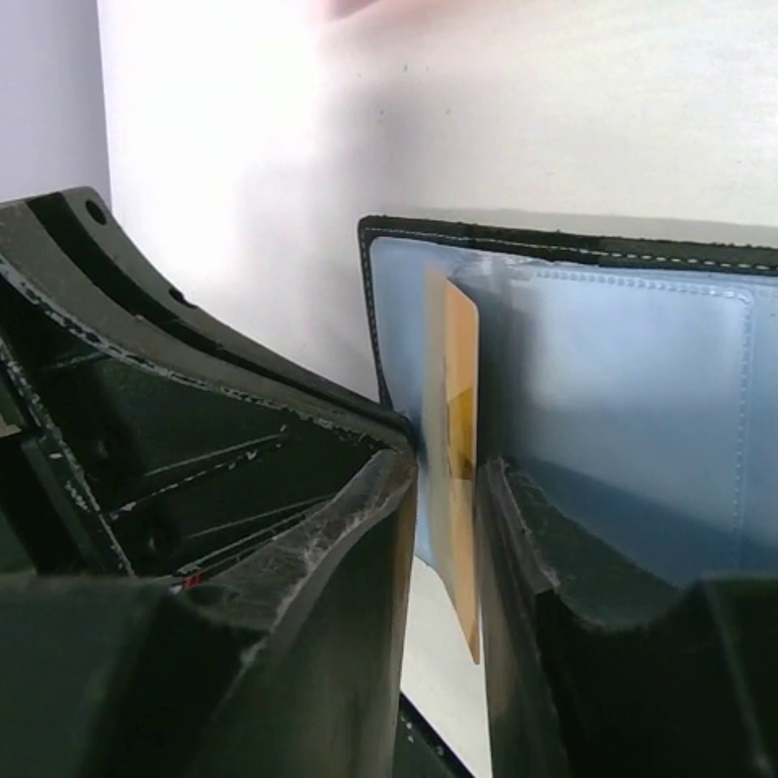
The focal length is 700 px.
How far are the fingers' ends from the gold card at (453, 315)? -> The gold card at (453, 315) is 40 mm away.
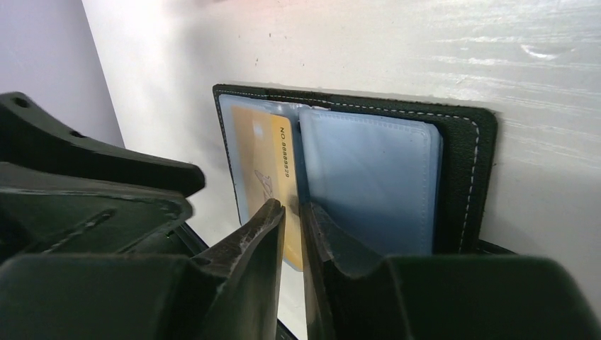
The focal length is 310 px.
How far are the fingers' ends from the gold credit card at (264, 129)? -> The gold credit card at (264, 129) is 43 mm away.
